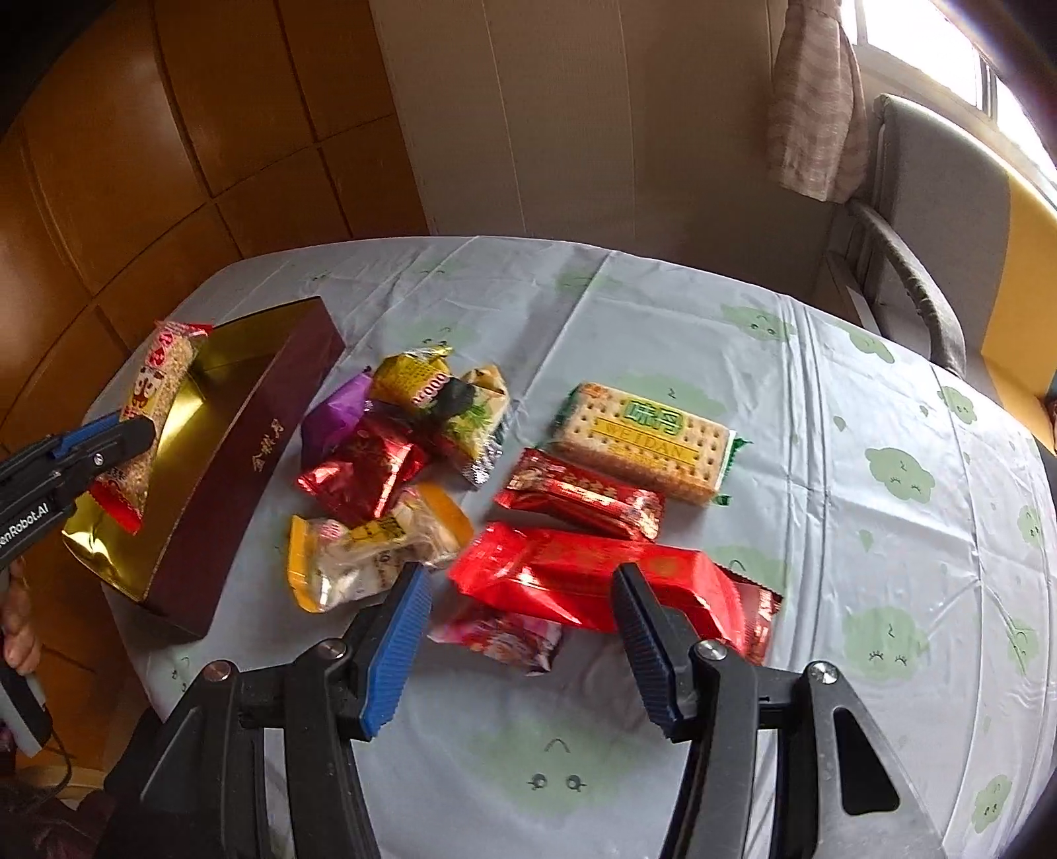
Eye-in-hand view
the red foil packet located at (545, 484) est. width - 2.7 centimetres
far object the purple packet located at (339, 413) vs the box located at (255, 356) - The box
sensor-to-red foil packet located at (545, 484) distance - 19.8 centimetres
